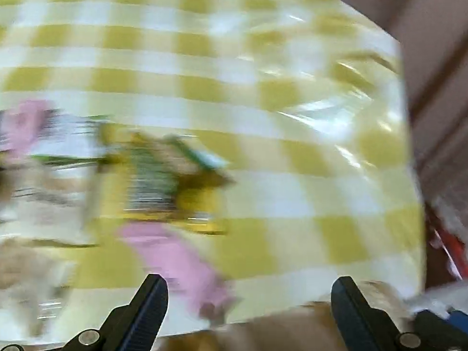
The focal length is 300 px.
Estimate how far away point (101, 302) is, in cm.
16.4
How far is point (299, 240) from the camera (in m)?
0.260
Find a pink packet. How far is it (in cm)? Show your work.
Location: (177, 260)
Opposite edges: (132, 222), (227, 311)
Size in the image = √((227 - 132)² + (311 - 222)²) = 130 px
Actual size ≈ 9.3 cm
Distance from the camera = focal length · actual size / size in the image = 300 · 9.3 / 130 = 21.5 cm
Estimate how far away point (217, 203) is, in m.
0.247
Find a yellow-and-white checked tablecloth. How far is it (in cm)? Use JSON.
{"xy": [167, 30], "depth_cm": 37.8}
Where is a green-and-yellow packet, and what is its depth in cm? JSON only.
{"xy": [162, 179], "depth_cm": 22.8}
